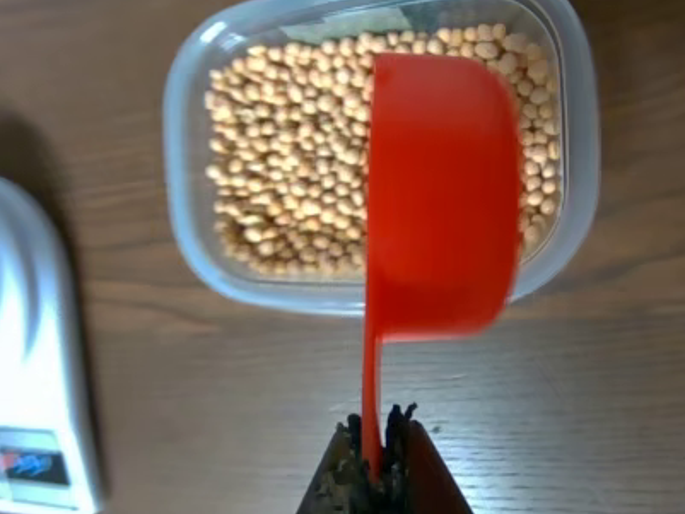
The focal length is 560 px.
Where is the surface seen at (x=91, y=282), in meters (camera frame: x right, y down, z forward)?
(-0.154, 0.016, 0.347)

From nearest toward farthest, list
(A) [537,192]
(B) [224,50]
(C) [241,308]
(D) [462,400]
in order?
(A) [537,192], (B) [224,50], (D) [462,400], (C) [241,308]

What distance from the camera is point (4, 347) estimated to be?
0.327m

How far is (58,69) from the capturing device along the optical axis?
0.345 m

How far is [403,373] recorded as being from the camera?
272 mm

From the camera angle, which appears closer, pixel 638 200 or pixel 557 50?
pixel 557 50

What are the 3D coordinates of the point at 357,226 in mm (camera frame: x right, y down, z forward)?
(6, -12, 224)

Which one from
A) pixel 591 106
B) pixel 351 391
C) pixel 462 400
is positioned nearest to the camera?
pixel 591 106

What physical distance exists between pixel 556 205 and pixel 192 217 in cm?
14.0

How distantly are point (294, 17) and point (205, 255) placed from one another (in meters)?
0.097

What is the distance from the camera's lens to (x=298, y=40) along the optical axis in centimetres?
22.0

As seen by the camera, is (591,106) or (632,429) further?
(632,429)

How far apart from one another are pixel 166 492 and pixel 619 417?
0.852 feet

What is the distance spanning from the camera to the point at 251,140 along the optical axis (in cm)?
23.4

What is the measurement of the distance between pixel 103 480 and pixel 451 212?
349mm

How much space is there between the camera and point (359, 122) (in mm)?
223

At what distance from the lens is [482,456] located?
0.853 ft

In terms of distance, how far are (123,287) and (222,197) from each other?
137mm

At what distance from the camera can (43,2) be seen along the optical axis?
347 mm

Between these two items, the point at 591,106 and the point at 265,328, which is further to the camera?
the point at 265,328

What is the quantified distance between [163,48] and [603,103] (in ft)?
0.762

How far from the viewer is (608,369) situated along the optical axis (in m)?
0.235

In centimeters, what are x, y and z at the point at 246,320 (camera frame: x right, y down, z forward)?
(-5.2, 3.5, 30.5)
